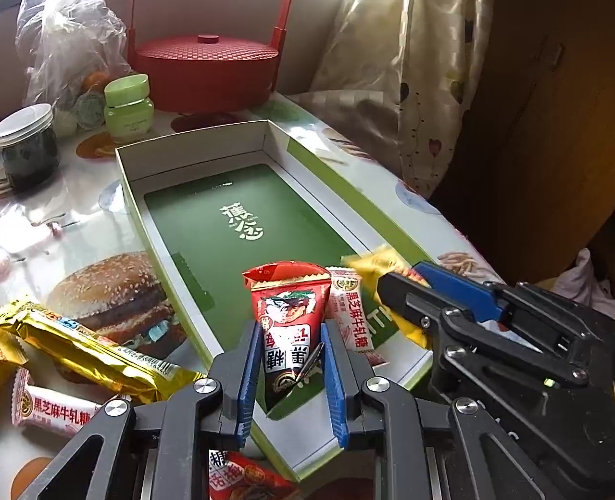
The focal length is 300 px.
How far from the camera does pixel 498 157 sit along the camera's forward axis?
73.6 cm

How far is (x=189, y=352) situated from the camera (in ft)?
0.469

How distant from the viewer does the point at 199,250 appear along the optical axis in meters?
0.187

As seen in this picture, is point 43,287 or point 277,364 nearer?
point 277,364

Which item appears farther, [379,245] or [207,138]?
[207,138]

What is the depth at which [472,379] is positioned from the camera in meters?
0.072

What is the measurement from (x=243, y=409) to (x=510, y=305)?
138mm

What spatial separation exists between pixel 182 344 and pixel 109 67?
1.118ft

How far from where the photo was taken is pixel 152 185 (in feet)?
0.710

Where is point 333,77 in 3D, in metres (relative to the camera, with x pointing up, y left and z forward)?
(0.409, -0.068, 0.618)

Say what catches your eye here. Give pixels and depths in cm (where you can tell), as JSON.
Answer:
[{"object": "table", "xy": [49, 229], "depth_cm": 16.3}, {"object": "green box", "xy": [136, 199]}]

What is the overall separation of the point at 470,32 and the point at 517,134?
351 millimetres

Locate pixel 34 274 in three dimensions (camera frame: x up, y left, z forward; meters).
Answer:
(-0.016, 0.186, 0.137)

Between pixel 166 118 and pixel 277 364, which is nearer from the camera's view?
pixel 277 364

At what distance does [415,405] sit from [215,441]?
0.055m

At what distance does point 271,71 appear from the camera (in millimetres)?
369

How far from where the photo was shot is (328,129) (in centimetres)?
37.0

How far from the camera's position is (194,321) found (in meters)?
0.154
